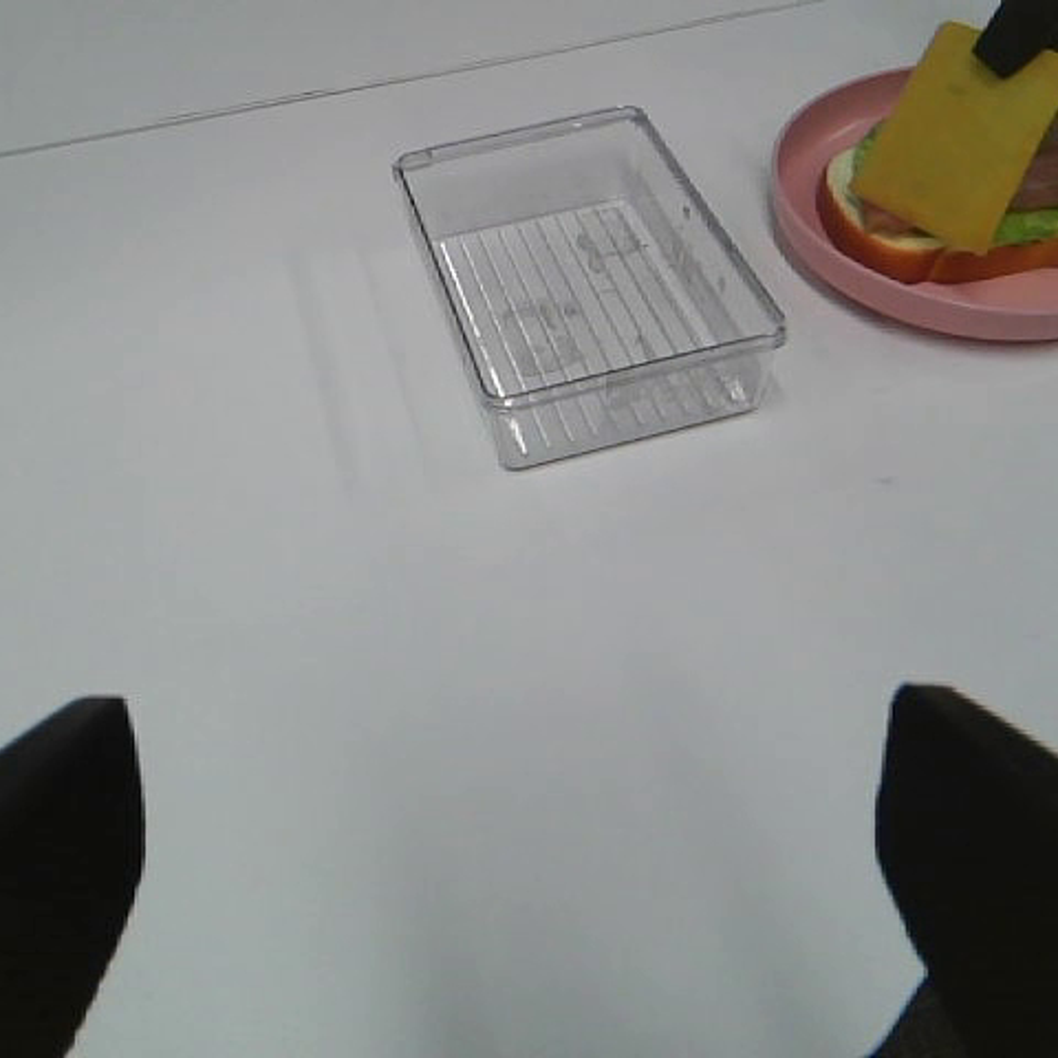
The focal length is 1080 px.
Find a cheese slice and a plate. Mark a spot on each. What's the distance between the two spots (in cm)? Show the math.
Cheese slice: pixel (959, 137), depth ≈ 49.5 cm
Plate: pixel (1052, 303), depth ≈ 51.9 cm
Difference across the image ≈ 8.9 cm
Depth difference = 51.9 − 49.5 = 2.4 cm
Total distance = √(difference across the image² + depth difference²) = √(8.9² + 2.4²) = 9.2 cm
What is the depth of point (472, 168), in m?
0.565
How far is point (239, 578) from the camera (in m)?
0.443
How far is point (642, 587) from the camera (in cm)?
43.0
